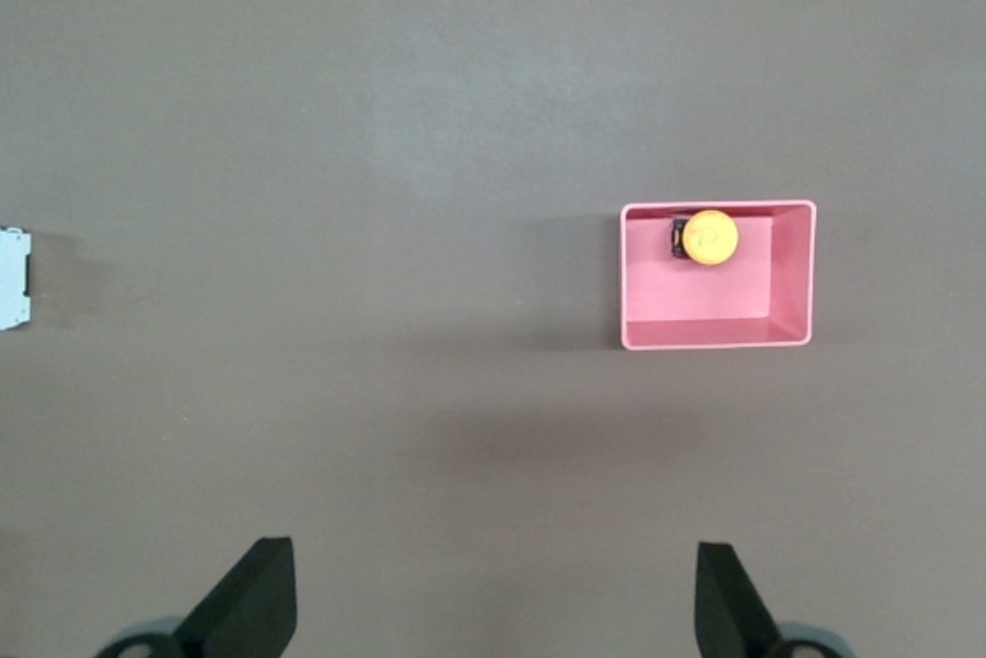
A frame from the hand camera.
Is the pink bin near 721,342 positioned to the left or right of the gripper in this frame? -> Right
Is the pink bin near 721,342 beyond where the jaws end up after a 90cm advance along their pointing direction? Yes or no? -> No
